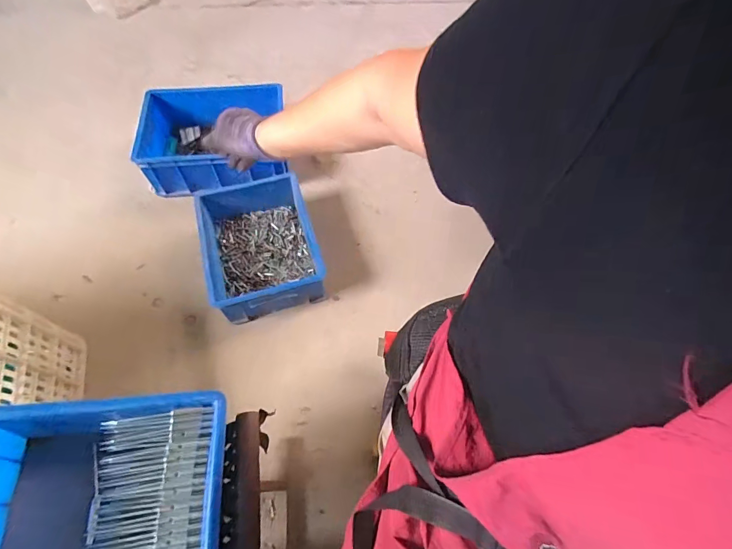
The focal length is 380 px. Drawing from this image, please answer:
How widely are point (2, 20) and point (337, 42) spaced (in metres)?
1.32

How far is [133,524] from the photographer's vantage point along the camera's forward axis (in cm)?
47.4

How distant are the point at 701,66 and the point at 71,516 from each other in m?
0.79

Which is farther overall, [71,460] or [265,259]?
[265,259]

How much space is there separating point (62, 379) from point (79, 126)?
1.07 meters

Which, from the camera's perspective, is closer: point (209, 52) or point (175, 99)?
point (175, 99)

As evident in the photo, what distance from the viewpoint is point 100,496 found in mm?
490

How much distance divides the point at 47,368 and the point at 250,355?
15.79 inches

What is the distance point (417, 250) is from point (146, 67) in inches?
51.39

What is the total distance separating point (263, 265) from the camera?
102.4 centimetres

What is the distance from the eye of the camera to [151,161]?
1.02 metres

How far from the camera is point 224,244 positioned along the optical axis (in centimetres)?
103.0

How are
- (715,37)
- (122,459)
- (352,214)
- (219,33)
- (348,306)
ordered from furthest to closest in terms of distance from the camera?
1. (219,33)
2. (352,214)
3. (348,306)
4. (122,459)
5. (715,37)

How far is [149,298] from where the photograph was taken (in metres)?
1.00

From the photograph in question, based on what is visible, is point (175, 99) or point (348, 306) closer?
point (348, 306)

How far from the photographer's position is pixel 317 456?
32.51 inches

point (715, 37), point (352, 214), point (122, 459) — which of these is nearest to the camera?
point (715, 37)

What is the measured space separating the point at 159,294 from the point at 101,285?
15.6cm

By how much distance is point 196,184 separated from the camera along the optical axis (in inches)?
44.08

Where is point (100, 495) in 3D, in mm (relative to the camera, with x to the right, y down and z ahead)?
(-341, 284, 489)

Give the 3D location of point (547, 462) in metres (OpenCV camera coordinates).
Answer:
(0.089, 0.092, 0.186)

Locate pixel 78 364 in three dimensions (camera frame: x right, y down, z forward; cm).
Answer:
(-65.9, 20.6, 87.3)

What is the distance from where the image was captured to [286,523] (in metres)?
0.75
